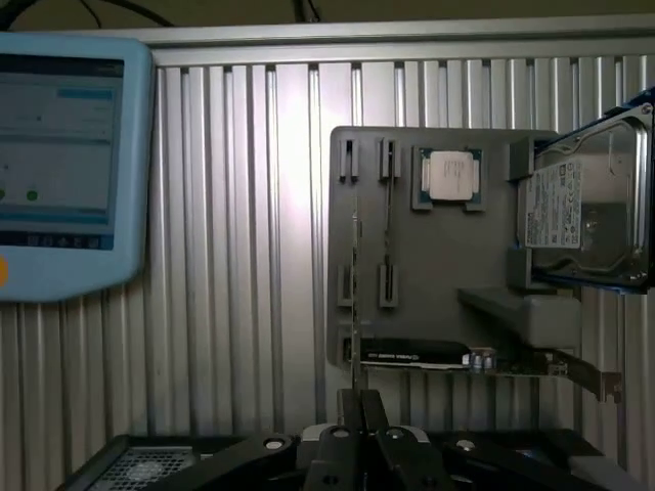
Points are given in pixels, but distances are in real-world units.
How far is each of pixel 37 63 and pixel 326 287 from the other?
0.32 metres

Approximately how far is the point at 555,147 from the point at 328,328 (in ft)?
0.77

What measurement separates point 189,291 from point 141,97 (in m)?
0.17

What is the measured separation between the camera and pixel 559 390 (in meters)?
0.37

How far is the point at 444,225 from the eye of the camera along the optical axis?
1.192 feet

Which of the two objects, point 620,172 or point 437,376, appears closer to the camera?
point 620,172

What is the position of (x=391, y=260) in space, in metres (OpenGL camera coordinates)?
(0.058, -0.009, -0.364)

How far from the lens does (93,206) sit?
341 mm

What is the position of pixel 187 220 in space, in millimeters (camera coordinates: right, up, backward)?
(-130, 28, -376)

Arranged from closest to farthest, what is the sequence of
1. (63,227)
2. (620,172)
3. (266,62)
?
(620,172) < (63,227) < (266,62)

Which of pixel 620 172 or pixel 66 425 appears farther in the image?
pixel 66 425

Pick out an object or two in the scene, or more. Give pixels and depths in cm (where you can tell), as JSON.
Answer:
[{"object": "silver processor", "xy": [451, 174], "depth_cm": 34.9}, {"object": "ram", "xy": [355, 326]}, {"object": "blue-framed screen", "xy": [61, 152], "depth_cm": 34.3}, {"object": "hard drive", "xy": [583, 209], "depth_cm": 26.1}, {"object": "graphics card", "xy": [429, 355], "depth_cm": 29.2}]

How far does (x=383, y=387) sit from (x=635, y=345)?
0.24 m

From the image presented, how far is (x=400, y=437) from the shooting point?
10.6cm

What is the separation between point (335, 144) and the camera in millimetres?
366

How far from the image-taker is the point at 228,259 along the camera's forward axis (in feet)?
1.23

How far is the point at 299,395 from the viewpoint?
0.38 m

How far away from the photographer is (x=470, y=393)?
0.37m
